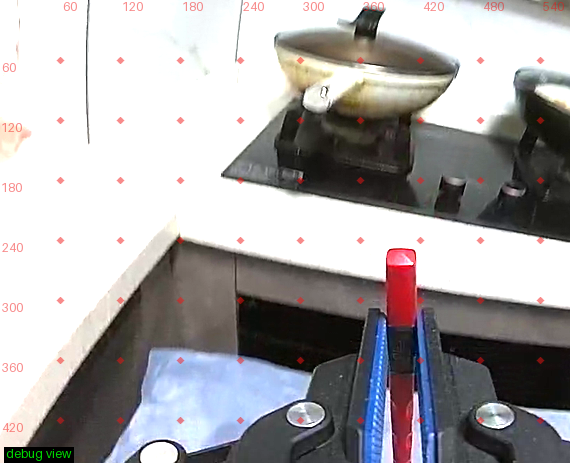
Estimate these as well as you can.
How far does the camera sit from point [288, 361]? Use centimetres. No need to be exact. ~72 cm
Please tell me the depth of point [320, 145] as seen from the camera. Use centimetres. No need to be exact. ~78 cm
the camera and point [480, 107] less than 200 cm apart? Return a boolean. true
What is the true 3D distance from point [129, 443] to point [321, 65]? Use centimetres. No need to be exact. ~55 cm
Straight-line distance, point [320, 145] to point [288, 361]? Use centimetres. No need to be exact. ~35 cm
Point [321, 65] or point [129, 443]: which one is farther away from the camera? point [321, 65]
